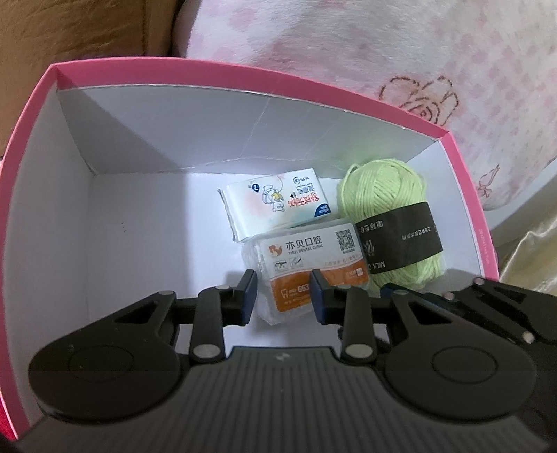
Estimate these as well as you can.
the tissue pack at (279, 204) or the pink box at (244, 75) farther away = The tissue pack.
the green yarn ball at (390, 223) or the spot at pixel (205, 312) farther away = The green yarn ball at (390, 223).
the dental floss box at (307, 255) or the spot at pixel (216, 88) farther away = The dental floss box at (307, 255).
